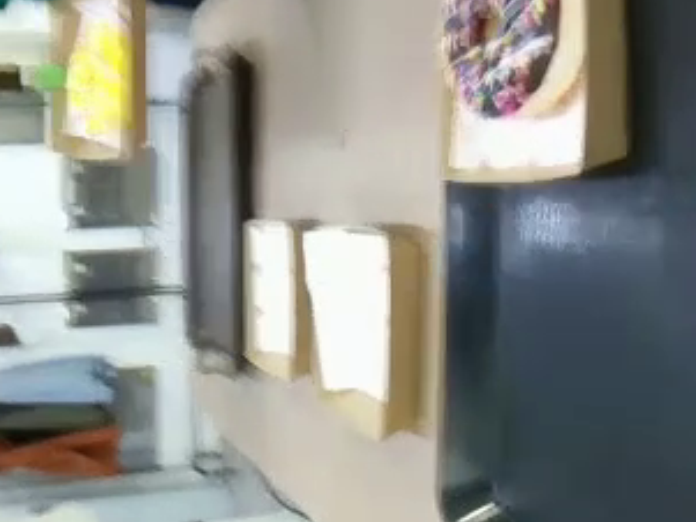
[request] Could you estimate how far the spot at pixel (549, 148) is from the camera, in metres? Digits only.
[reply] 0.368
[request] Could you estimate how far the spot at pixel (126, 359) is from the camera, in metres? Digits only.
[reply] 4.502
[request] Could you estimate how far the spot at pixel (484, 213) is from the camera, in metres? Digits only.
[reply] 0.464
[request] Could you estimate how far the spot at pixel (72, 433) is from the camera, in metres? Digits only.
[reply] 4.251
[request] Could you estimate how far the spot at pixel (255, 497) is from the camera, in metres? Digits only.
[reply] 4.013
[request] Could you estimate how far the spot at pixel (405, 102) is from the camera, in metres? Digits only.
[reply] 0.570
